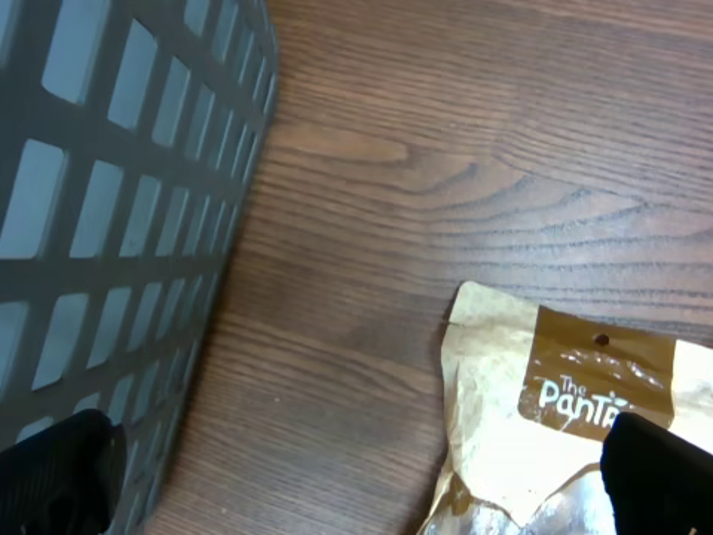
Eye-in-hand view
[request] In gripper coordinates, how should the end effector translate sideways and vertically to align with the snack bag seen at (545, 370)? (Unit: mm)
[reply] Aligning the claw with the snack bag seen at (545, 370) in the gripper's own frame takes 99 mm right and 79 mm down.
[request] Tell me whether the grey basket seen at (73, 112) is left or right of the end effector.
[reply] Confirmed: left.
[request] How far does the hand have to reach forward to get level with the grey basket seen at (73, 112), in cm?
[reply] Looks like 5 cm.
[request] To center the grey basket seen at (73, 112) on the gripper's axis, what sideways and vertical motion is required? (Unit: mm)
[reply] It's 64 mm left and 56 mm up in the gripper's frame.
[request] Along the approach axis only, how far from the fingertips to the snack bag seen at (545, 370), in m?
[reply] About 0.12 m.
